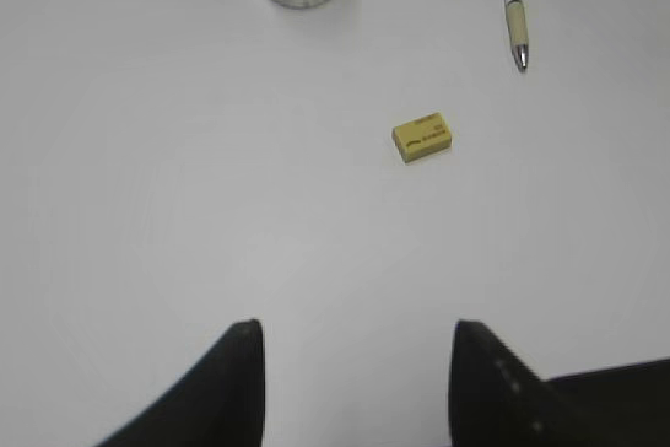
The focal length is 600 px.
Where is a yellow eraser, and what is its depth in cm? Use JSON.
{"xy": [420, 138], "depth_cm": 37.0}
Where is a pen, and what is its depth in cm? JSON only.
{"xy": [520, 52], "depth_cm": 40.6}
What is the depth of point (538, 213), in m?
0.360
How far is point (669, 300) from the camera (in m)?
0.337
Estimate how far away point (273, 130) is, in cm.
38.5
